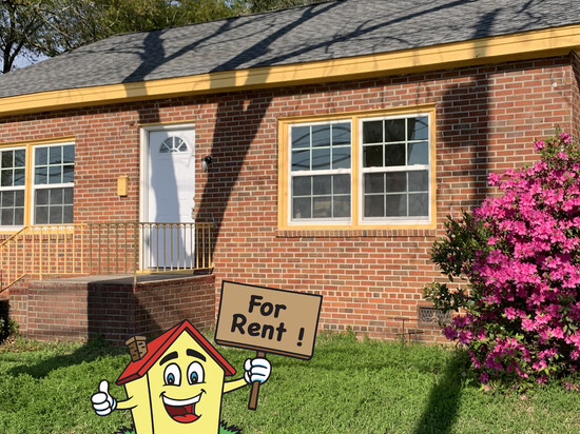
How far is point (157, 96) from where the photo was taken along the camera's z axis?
10551mm

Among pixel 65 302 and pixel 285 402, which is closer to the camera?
pixel 285 402

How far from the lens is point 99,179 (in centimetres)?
1117

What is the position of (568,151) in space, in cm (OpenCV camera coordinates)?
(227, -54, 590)

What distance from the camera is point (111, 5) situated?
999 inches

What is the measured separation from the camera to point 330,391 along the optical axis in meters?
6.24

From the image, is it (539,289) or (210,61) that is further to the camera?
(210,61)

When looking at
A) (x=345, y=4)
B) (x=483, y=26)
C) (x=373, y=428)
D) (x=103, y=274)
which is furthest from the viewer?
(x=345, y=4)

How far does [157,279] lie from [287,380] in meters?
3.30

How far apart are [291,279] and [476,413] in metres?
4.29

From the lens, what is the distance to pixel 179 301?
9.31m

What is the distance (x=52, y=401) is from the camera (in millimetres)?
6086

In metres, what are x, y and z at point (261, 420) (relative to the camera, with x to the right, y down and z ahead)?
(-0.21, 1.51, 5.54)

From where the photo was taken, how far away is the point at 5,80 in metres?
13.5

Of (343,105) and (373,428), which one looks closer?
(373,428)

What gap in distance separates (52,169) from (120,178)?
156 cm

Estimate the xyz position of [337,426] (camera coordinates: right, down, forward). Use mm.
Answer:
(346, 1498, 5332)

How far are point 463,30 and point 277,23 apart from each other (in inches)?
179

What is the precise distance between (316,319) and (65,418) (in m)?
2.60

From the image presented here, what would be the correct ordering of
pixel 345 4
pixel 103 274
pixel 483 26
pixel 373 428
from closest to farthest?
pixel 373 428
pixel 483 26
pixel 103 274
pixel 345 4

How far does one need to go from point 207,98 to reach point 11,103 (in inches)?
138

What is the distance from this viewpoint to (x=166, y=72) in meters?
10.7

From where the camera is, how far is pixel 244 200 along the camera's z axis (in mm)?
9901
